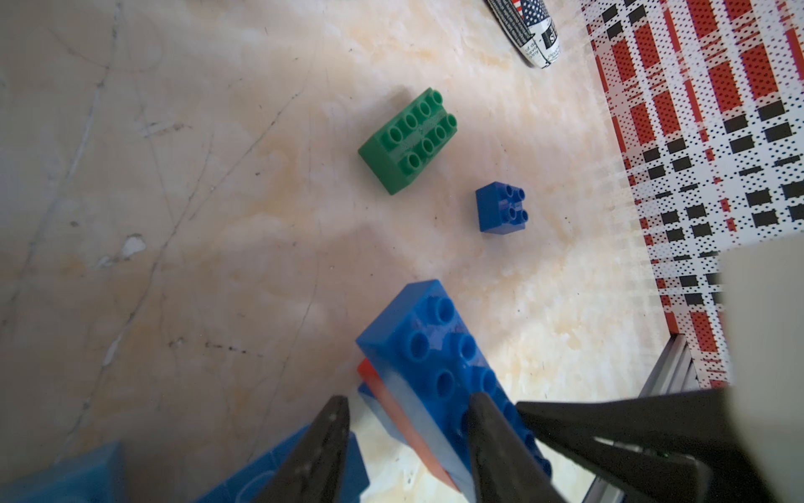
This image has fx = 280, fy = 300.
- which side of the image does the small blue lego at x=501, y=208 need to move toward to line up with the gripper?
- Left
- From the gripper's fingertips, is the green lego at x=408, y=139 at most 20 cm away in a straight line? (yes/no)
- Yes
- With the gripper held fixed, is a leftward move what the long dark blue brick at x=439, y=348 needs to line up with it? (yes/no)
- Yes
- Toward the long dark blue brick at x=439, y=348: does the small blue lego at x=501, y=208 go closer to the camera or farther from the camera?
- Closer
